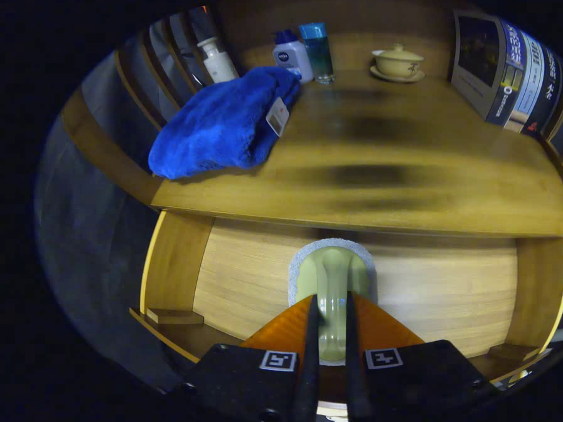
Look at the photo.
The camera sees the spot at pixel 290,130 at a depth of 22.5 centimetres.
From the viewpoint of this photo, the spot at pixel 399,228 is 12.9 centimetres away.
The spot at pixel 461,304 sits 15.7 centimetres from the camera.
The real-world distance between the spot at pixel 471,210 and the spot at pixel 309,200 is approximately 13.5 centimetres.
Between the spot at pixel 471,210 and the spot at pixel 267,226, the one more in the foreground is the spot at pixel 471,210.
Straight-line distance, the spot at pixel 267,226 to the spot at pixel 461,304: 31.0 centimetres.
